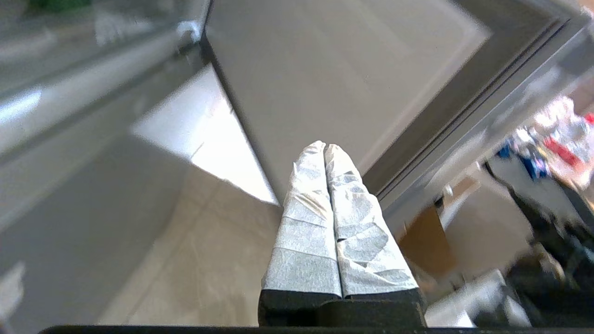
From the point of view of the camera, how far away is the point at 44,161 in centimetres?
39.9

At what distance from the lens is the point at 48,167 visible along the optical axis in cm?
40.6

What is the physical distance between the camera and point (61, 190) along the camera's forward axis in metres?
0.441

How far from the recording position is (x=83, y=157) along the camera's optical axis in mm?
390

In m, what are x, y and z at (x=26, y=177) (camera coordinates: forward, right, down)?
(0.390, -0.343, 0.014)

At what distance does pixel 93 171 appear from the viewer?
15.85 inches

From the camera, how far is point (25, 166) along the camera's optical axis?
381 millimetres

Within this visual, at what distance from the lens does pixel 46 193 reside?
1.399 feet

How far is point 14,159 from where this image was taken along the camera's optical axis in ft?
1.200

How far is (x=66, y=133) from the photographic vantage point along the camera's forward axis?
366 mm
